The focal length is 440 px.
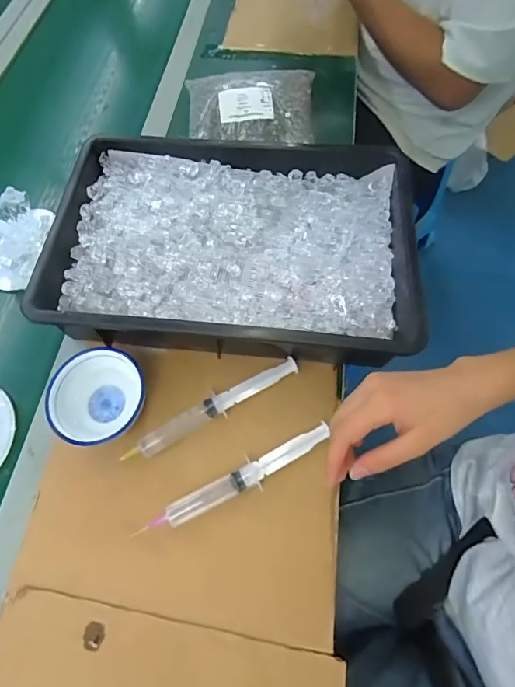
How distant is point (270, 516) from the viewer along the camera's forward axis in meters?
0.46

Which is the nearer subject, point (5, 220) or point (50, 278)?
point (50, 278)

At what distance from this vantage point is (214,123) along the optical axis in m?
0.60

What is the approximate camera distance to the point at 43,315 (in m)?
0.44

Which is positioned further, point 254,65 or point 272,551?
point 254,65

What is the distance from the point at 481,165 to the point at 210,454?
1.28 metres

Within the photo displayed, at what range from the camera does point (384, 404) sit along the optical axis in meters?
0.35

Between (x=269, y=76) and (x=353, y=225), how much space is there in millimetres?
306

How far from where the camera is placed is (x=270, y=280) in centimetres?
54.5

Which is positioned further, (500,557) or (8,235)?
(8,235)

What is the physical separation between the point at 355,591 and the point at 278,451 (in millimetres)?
196

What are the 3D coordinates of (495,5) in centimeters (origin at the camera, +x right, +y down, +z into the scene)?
(31.1, -44.3, 53.3)

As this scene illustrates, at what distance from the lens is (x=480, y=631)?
1.488 feet

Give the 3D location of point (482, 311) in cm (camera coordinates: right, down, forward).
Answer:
(67.2, -10.9, 135.1)

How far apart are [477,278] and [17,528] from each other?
4.544ft

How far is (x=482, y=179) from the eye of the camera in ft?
4.42

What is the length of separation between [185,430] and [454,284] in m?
1.15

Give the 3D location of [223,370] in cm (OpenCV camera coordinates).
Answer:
(-4.1, 2.7, 51.7)

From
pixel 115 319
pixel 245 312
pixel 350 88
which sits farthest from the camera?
pixel 350 88

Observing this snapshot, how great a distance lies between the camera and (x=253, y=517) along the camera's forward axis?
0.46m

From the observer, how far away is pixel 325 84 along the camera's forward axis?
713 millimetres

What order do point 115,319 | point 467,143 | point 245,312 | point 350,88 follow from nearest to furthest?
point 115,319
point 245,312
point 350,88
point 467,143

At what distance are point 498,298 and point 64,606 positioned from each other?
4.485ft
